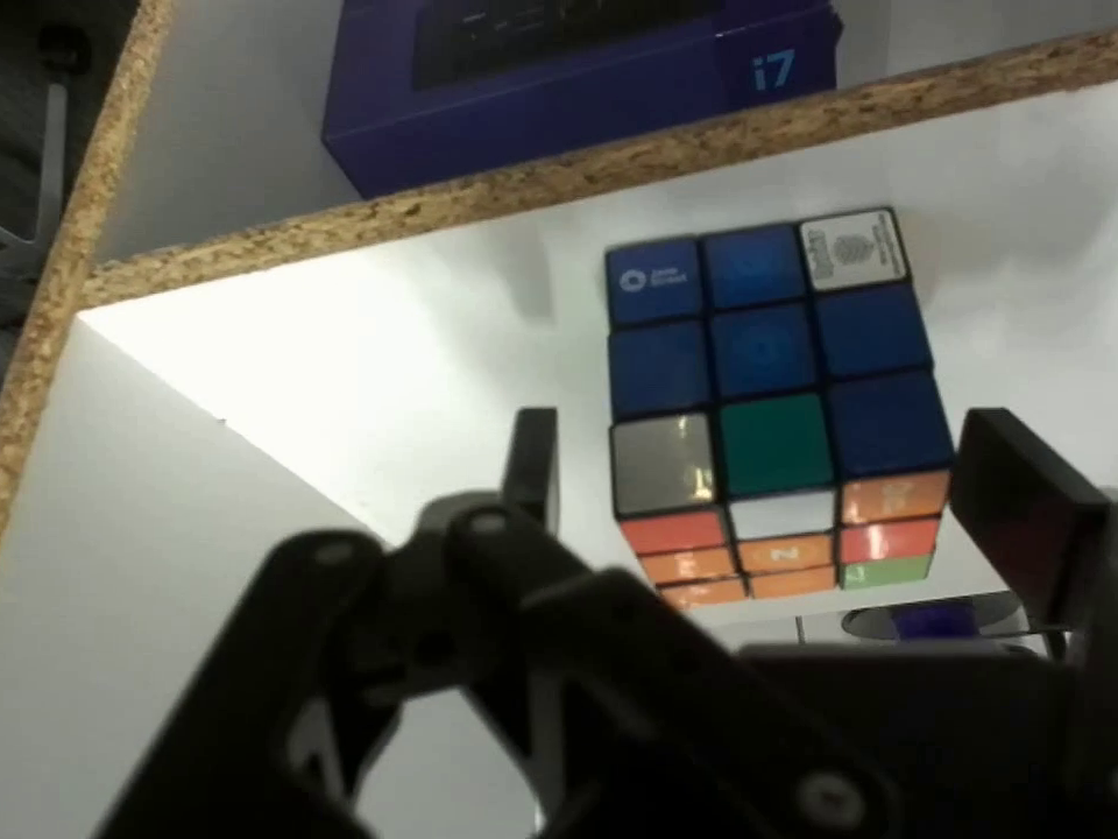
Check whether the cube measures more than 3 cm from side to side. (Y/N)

N

